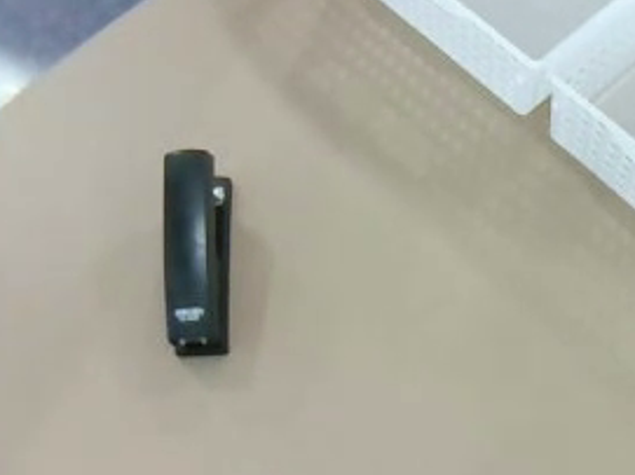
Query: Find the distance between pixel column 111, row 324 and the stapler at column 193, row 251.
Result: 8.4 centimeters
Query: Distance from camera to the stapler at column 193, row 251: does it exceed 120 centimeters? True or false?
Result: false
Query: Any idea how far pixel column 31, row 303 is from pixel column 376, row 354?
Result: 22.8 centimeters
